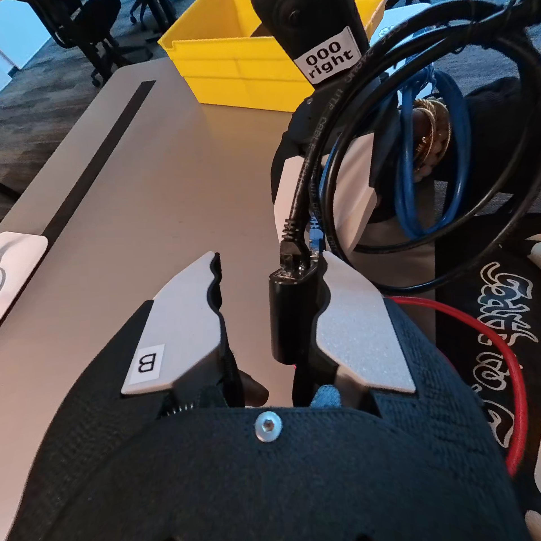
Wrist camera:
<question>What's the z-distance of the grey counter near 146,204 from the camera (inches)?</question>
<answer>14.7 inches.</answer>
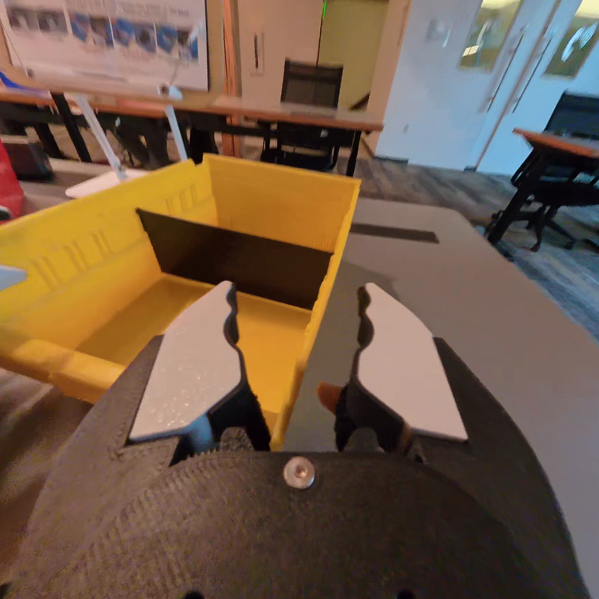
<question>What's the z-distance of point 229,343 from the camera (inches)?</question>
<answer>3.4 inches.</answer>
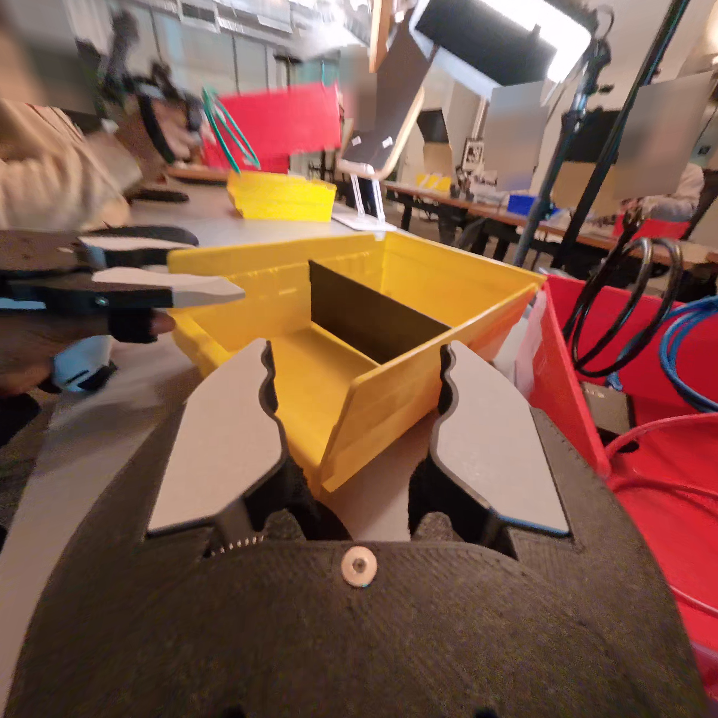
<question>What's the z-distance of the red bin near 559,373 from the camera (inches)?</question>
<answer>6.9 inches.</answer>
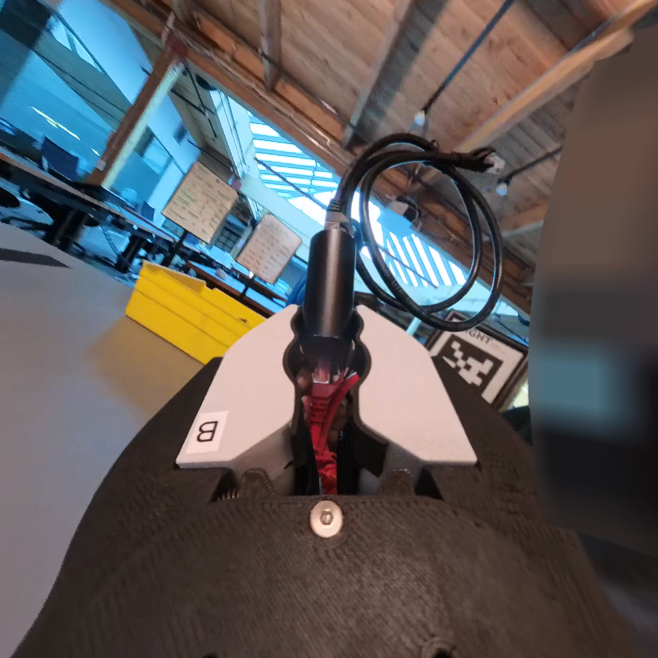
<question>What's the z-distance of point 227,302 from the camera (inches)?</question>
<answer>26.3 inches.</answer>
